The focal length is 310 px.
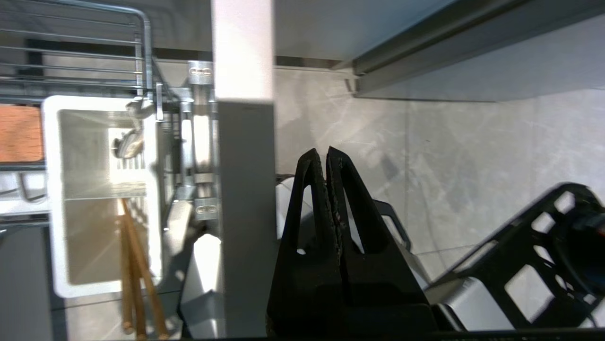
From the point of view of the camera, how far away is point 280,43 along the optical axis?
0.646m

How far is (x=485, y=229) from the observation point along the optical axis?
3.593 ft

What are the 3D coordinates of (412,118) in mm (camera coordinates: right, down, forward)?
(364, -190, 1007)

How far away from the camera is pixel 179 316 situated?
24.16 inches

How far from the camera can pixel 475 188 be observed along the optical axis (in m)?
1.072

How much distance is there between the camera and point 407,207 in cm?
102.2

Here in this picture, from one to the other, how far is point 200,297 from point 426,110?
2.860 feet

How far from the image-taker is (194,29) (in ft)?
1.781

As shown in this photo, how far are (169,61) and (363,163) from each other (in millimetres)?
610

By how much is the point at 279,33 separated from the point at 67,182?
46.3 centimetres

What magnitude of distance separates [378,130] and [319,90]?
0.747 ft

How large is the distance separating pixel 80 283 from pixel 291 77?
757 mm

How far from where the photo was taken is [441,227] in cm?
105.8

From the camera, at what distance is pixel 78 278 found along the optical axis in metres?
0.270

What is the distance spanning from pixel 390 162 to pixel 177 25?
28.13 inches

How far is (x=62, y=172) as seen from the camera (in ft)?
0.860

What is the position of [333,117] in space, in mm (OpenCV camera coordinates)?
(94, -179, 933)

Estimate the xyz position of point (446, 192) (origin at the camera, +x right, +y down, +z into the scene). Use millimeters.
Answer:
(496, 56, 1050)
